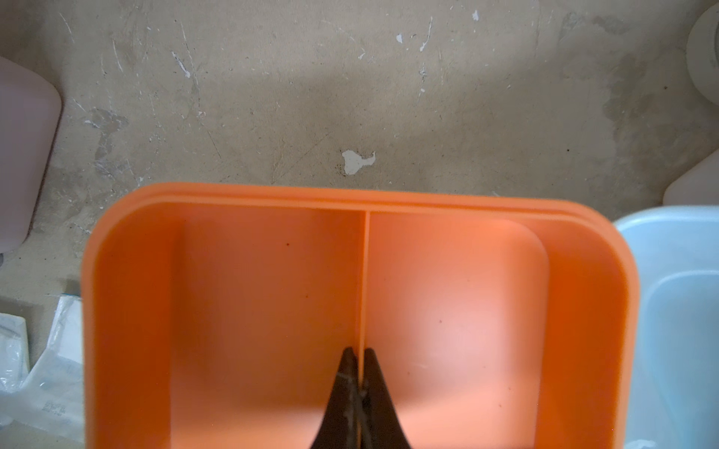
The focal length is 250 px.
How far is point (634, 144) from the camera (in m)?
0.23
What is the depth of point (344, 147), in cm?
22.7
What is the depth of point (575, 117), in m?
0.23
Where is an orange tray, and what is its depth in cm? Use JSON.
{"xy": [236, 281], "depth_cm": 10.1}
